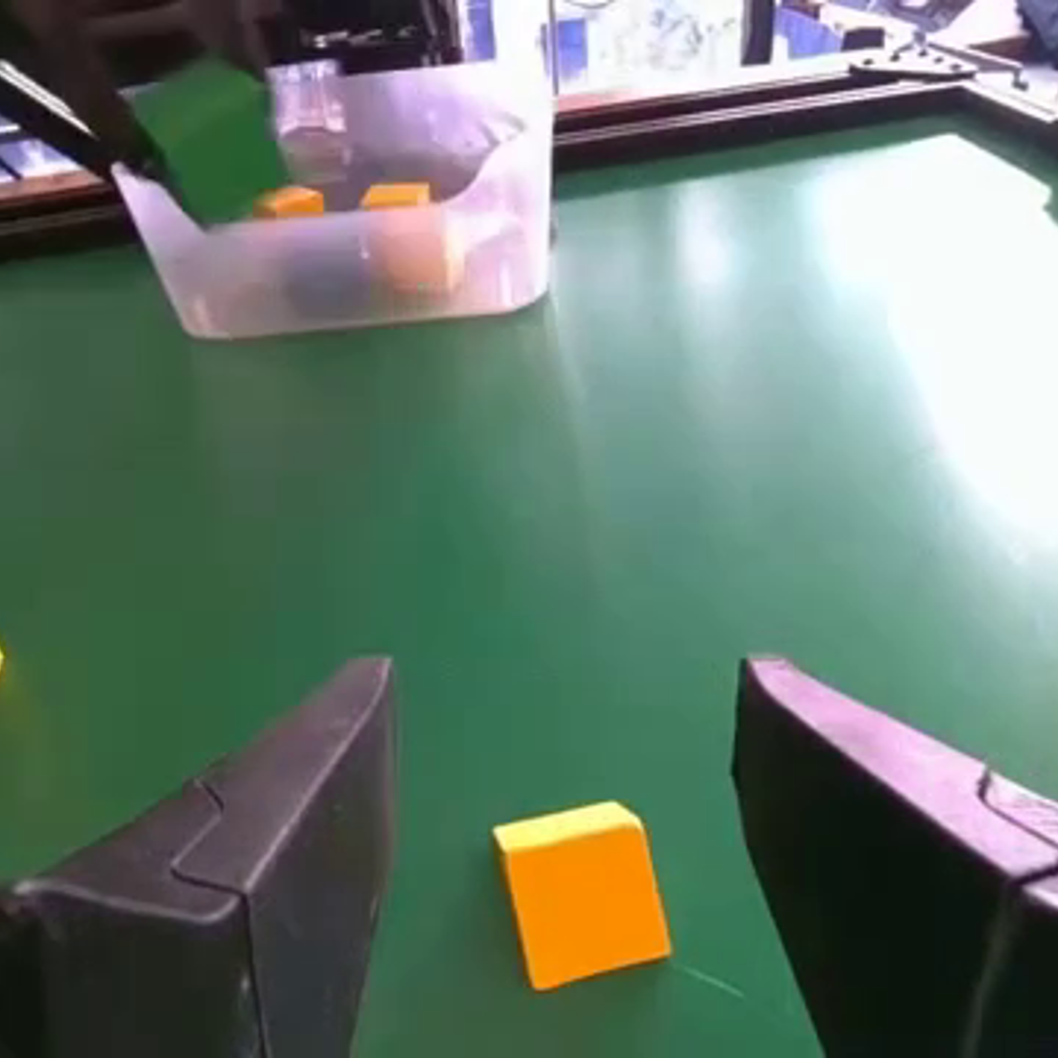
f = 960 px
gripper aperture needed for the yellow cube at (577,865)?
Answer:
~3.1 cm.
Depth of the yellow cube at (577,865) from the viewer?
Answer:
~20.3 cm.
